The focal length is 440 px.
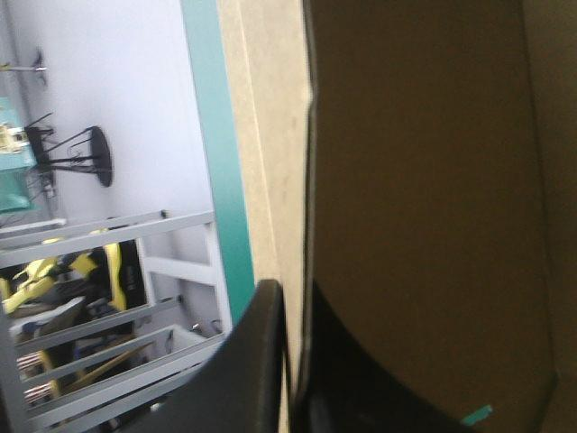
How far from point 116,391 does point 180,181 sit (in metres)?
1.010

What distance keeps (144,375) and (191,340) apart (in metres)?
0.443

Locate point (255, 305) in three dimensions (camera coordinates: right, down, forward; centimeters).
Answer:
(-0.7, 2.5, 10.0)

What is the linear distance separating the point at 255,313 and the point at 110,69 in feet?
9.659

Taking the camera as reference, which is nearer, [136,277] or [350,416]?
[350,416]

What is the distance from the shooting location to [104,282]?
3.114 metres

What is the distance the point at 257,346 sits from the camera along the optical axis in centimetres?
8.3

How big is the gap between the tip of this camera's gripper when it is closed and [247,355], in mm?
41

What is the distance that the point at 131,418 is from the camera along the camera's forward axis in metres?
1.980

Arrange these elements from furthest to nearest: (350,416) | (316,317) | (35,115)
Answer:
(35,115), (316,317), (350,416)

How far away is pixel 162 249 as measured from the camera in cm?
263.7

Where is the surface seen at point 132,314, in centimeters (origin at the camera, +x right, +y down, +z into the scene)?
(-88.1, 69.7, 260.3)

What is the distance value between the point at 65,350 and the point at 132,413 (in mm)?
786

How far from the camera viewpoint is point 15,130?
284.0 centimetres

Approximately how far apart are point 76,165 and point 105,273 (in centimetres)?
85.4

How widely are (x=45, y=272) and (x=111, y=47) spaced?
1.442 metres

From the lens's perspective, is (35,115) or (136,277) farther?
(35,115)

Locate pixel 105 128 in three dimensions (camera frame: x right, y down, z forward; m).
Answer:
(-1.191, -0.436, 2.971)

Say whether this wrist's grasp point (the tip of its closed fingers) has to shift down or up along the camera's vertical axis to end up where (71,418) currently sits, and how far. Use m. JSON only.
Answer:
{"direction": "down", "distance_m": 0.822}

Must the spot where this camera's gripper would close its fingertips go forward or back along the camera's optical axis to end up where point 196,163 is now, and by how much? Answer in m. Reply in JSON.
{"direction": "forward", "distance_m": 2.042}

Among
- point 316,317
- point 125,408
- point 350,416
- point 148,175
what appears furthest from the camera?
point 148,175

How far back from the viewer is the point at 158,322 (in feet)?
9.311

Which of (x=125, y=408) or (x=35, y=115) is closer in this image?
(x=125, y=408)

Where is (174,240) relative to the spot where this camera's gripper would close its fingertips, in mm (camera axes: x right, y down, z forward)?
(-618, 226, 2372)

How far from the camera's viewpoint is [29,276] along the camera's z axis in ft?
9.166

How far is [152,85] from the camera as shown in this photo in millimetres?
2364

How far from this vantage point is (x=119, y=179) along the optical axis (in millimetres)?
2934
